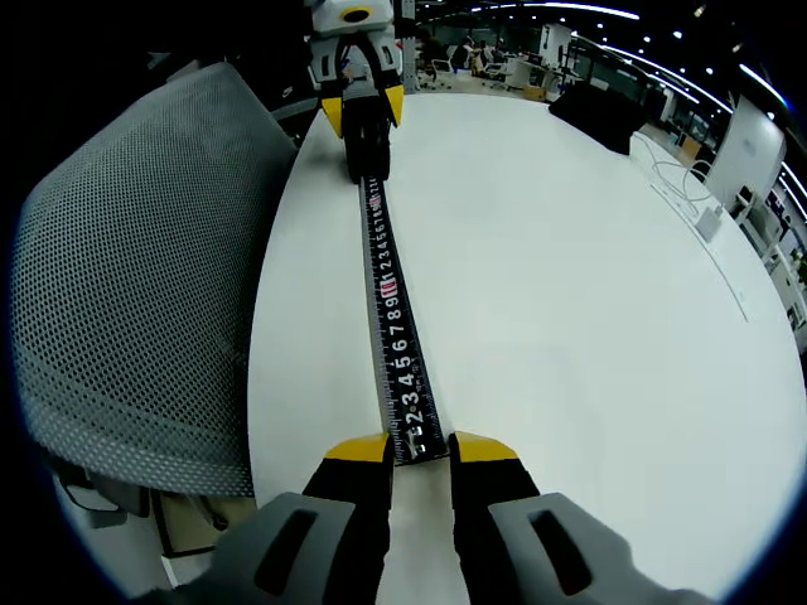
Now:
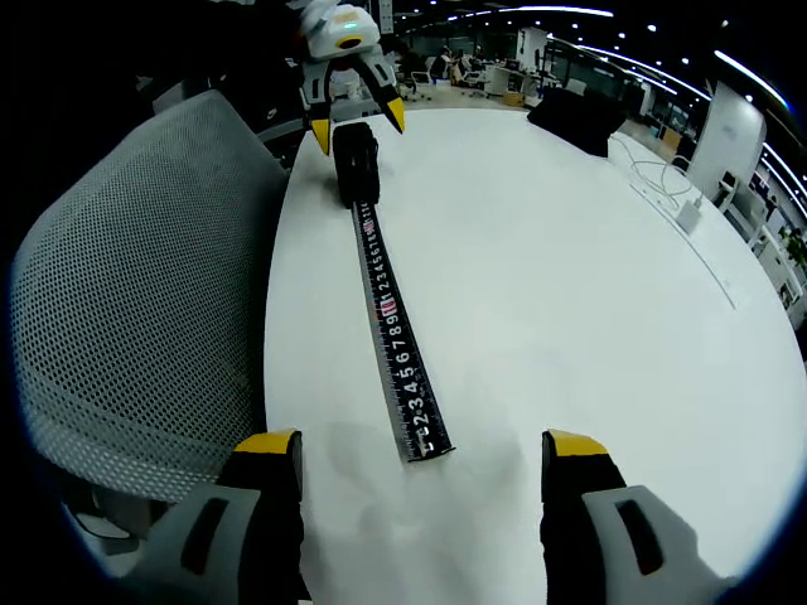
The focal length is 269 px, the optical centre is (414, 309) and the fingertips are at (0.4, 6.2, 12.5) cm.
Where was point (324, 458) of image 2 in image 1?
[310, 449]
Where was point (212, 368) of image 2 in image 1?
[208, 349]
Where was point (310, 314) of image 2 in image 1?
[306, 292]
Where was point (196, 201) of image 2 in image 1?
[201, 173]
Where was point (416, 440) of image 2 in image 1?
[407, 440]
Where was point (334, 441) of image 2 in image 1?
[319, 433]
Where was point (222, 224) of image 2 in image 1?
[228, 200]
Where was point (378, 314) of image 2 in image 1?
[377, 295]
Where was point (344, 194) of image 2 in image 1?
[352, 170]
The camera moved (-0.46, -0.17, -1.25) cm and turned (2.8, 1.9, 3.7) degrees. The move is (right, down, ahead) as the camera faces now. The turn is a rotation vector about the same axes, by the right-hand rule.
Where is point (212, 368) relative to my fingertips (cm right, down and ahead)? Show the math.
In image 1: (208, 349)
Lens distortion: too large to triangulate
Estimated depth ≈ 14.3 cm
Right of the camera ≈ -13.8 cm
Down from the camera ≈ 4.1 cm
Offset = (right, down, depth) - fingertips = (-13.8, 4.1, 14.3) - (0.4, 6.2, 12.5) = (-14.2, -2.1, 1.8) cm
Is that point where the fingertips would close? no
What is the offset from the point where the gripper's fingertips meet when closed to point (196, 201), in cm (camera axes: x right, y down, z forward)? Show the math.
In image 1: (201, 173)
Lens distortion: too large to triangulate
Estimated depth ≈ 17.0 cm
Right of the camera ≈ -20.0 cm
Down from the camera ≈ -10.0 cm
Offset = (right, down, depth) - fingertips = (-20.0, -10.0, 17.0) - (0.4, 6.2, 12.5) = (-20.4, -16.2, 4.5) cm
Is that point where the fingertips would close? no
